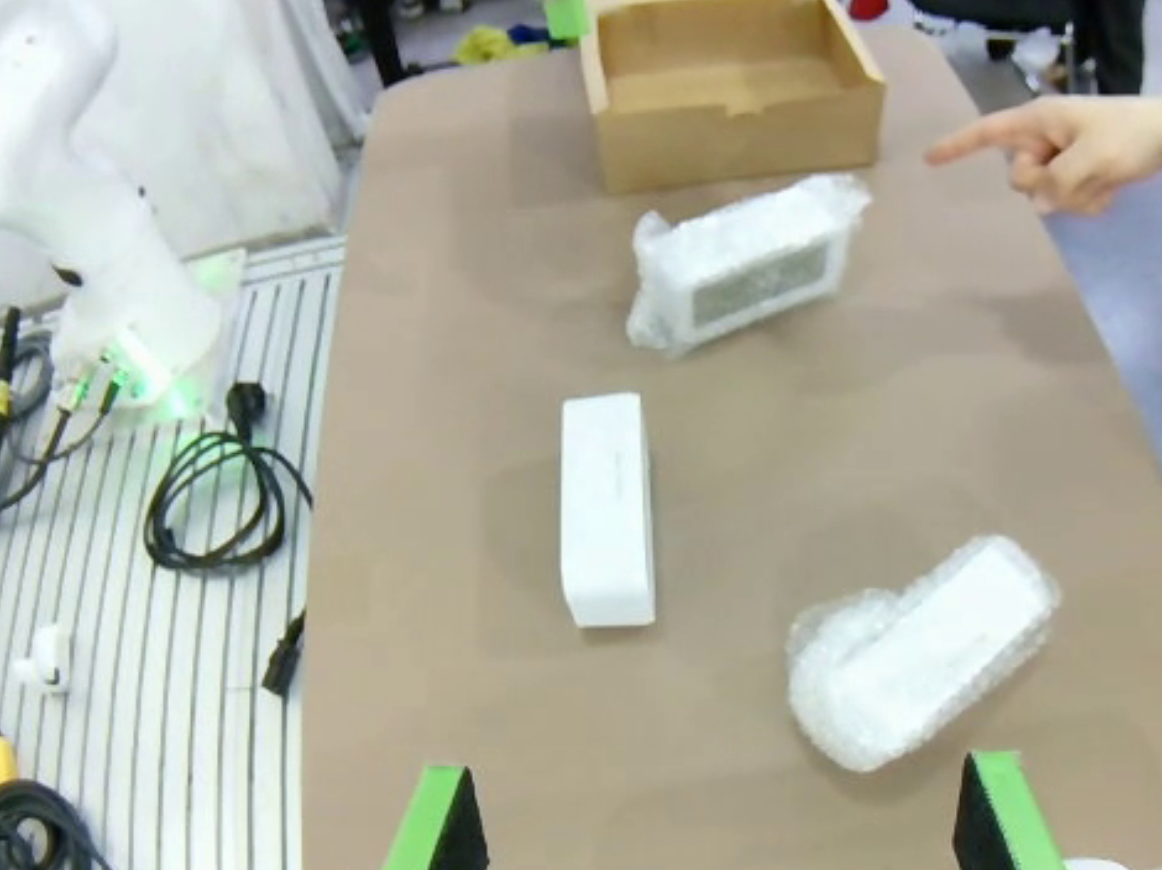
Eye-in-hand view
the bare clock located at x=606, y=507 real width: 2 in.
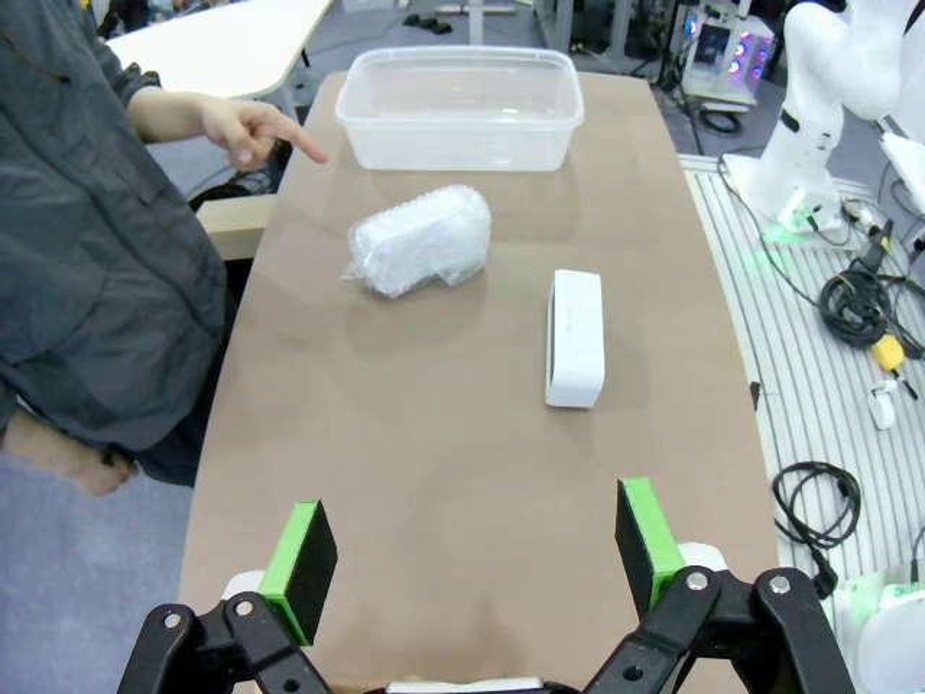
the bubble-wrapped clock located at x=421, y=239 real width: 4 in.
